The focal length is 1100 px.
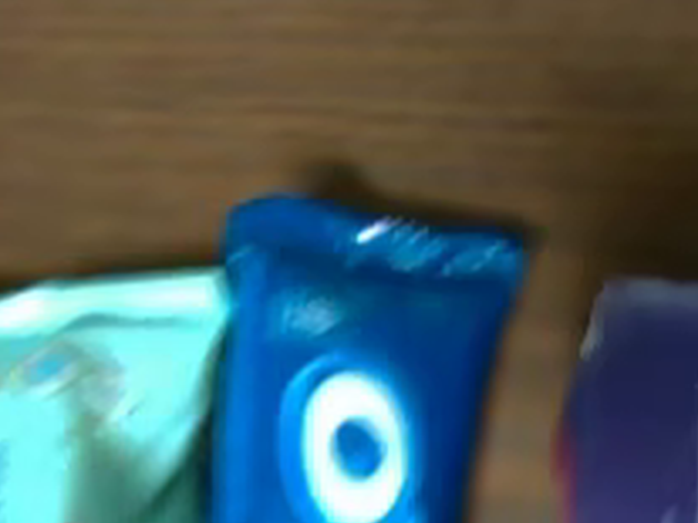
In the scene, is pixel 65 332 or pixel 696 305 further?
pixel 65 332

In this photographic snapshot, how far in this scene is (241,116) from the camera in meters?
0.275

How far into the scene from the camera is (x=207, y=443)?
0.237 m

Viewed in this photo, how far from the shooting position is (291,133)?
0.271 m

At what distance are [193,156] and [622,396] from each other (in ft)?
0.441

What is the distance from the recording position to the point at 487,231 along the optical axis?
25.1 cm

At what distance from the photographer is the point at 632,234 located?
0.793 ft

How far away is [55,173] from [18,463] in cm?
8.7

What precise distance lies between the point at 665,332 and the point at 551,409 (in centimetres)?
5.9

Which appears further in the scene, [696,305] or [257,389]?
[257,389]

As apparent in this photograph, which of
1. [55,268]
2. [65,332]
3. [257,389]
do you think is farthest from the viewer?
[55,268]

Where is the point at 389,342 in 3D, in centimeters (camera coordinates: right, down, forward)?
(0.9, 1.6, 21.8)

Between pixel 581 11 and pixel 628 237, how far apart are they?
0.057m

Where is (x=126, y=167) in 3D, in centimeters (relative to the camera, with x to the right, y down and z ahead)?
(-5.2, -2.2, 28.0)

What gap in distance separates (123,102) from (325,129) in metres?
0.052

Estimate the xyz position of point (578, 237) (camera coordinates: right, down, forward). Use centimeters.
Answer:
(5.2, -0.5, 24.5)

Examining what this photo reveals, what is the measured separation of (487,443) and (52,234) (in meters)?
0.118

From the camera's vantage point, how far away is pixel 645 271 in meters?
0.239

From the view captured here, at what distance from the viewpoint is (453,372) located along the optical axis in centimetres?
22.0

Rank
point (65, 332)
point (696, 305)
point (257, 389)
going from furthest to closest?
1. point (65, 332)
2. point (257, 389)
3. point (696, 305)

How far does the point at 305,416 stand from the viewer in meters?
0.218

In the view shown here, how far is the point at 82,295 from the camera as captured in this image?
25.1 centimetres

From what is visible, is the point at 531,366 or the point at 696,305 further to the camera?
the point at 531,366
